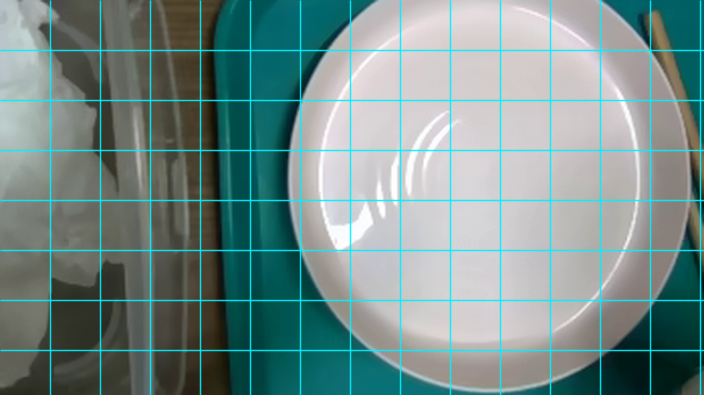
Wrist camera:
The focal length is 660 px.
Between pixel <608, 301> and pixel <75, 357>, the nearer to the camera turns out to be pixel <75, 357>.
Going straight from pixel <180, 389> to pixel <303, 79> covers 146 millimetres.
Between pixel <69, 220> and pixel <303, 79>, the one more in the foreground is pixel <69, 220>.
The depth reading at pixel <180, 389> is 283 millimetres.
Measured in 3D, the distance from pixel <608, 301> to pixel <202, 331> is 189 millimetres.
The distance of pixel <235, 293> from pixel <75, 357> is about 69 millimetres.
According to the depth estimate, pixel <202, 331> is 286 millimetres from the camera.
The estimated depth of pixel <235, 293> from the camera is 279 millimetres.
